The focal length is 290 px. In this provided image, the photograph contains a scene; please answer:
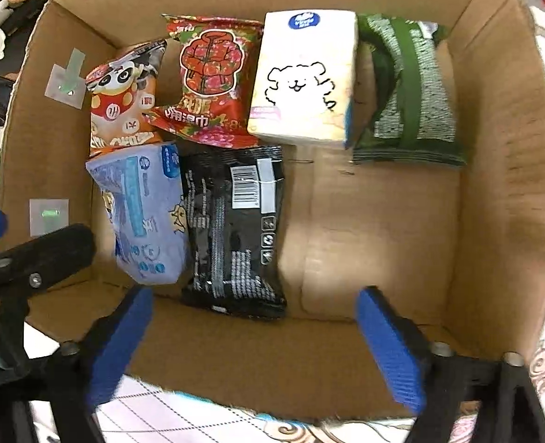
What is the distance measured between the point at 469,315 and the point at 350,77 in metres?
0.171

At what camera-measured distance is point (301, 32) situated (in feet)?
0.493

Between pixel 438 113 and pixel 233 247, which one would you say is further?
pixel 233 247

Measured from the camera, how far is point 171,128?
0.179 m

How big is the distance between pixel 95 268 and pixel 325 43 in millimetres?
263

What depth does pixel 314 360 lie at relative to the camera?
14.6 centimetres

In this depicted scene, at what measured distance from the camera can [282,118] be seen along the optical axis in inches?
6.36

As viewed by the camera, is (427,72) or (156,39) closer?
(427,72)

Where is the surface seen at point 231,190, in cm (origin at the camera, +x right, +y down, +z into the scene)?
(-2.8, -2.1, 19.7)

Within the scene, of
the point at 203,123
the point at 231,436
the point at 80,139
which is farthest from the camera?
the point at 231,436

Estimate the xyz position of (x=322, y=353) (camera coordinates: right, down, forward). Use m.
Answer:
(0.030, 0.077, 0.154)

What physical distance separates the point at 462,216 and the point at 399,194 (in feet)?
0.178

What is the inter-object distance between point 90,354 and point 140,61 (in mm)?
187

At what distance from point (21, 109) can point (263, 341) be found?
0.776 feet

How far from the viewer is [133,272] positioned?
18.3 centimetres

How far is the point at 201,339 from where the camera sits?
16.0 cm

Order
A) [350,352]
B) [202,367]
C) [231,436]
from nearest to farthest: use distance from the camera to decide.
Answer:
[202,367], [350,352], [231,436]

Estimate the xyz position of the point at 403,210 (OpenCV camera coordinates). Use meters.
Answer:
(0.094, -0.007, 0.192)

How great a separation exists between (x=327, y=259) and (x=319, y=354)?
71mm

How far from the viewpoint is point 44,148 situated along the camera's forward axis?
16.8 centimetres

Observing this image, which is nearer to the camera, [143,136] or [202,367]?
[202,367]

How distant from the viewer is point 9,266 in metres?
0.062

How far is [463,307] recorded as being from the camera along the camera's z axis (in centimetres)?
16.3
